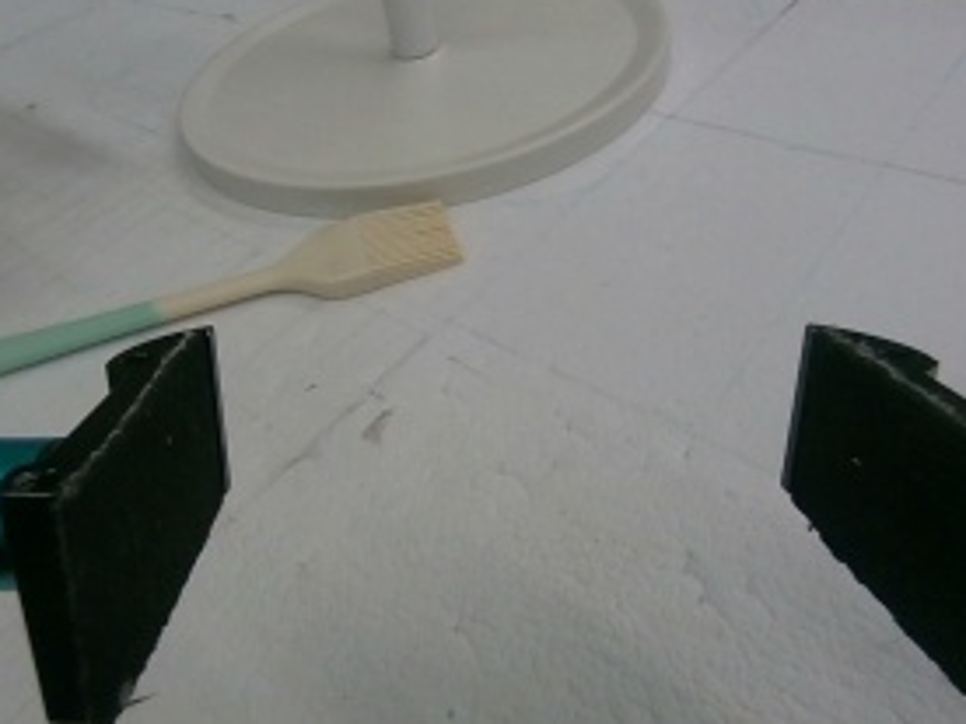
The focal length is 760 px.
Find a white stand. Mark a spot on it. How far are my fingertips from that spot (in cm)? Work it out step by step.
Where the fingertips would meet: pixel (485, 400), depth ≈ 11.2 cm
White stand: pixel (439, 71), depth ≈ 30.5 cm
Forward = object depth - fingertip depth = 30.5 - 11.2 = 19.3 cm
Right of the fingertips ≈ -0.3 cm
Down from the fingertips ≈ -11.8 cm
Distance = √(forward² + right² + down²) = √(19.3² + (-0.3)² + (-11.8)²) = 22.6 cm
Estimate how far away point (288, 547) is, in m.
0.17
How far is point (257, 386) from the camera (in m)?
0.21
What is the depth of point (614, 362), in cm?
19.3
